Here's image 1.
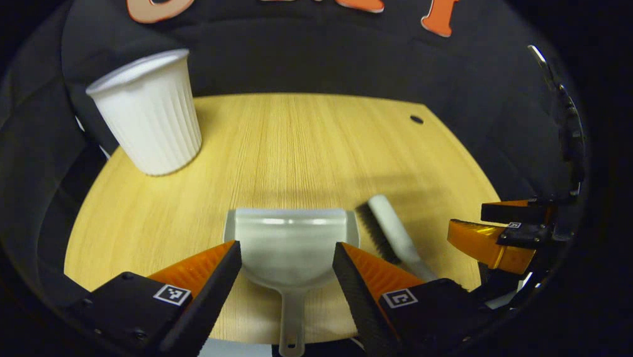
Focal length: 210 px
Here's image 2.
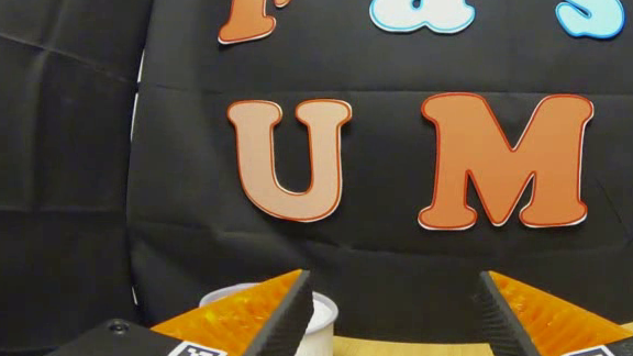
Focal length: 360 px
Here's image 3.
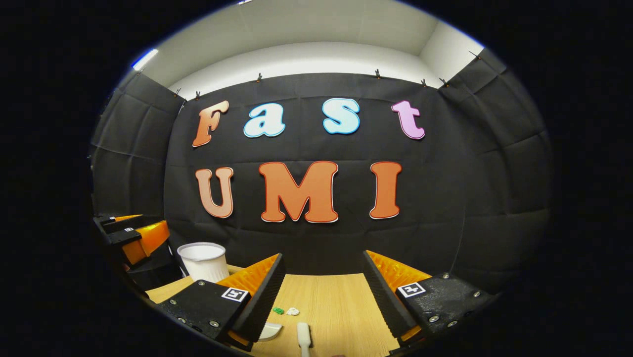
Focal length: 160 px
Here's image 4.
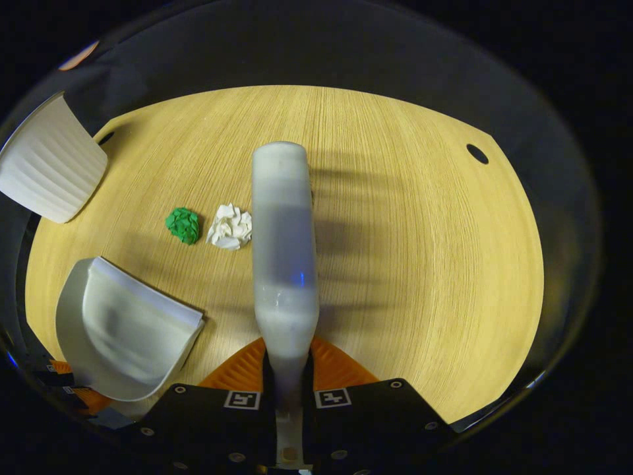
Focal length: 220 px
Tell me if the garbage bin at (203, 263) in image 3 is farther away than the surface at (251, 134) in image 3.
No

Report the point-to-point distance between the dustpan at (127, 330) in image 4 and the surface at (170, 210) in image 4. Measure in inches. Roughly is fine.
That's roughly 7 inches.

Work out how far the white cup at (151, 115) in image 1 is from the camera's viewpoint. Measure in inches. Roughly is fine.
Depth: 8 inches.

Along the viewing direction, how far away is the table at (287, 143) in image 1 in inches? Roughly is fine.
Somewhere near 15 inches.

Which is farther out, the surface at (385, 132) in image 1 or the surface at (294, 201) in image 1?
That would be the surface at (385, 132) in image 1.

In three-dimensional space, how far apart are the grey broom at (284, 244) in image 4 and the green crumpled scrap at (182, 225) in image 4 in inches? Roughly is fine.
Around 5 inches, point to point.

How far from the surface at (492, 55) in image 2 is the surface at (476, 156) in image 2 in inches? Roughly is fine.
About 10 inches.

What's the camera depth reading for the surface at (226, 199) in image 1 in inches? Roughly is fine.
The depth is 11 inches.

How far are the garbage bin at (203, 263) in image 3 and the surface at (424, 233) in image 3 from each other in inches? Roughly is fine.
Looks like 40 inches.

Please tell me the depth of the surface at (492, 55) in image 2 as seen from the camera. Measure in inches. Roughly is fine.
Estimated at 24 inches.

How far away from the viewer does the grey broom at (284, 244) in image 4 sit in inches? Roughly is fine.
Around 4 inches.

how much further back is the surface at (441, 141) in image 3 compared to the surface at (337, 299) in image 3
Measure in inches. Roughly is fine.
About 9 inches.

